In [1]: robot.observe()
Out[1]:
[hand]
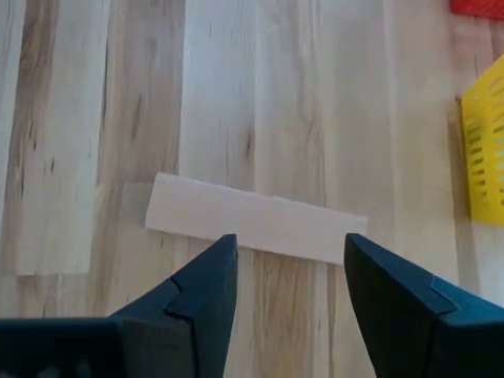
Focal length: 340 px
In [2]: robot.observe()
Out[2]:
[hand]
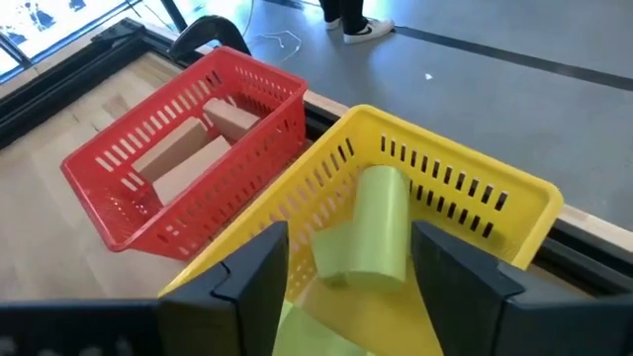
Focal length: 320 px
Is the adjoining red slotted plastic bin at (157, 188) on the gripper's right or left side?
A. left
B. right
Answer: A
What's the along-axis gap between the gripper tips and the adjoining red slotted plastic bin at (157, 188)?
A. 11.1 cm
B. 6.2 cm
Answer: A
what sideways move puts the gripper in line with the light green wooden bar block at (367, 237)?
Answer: right: 1.4 cm
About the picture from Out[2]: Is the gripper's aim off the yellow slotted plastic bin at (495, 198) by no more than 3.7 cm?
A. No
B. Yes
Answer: A
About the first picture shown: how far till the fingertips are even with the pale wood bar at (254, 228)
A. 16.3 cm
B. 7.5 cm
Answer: B
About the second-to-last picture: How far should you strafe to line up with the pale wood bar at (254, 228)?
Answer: left: 1.5 cm
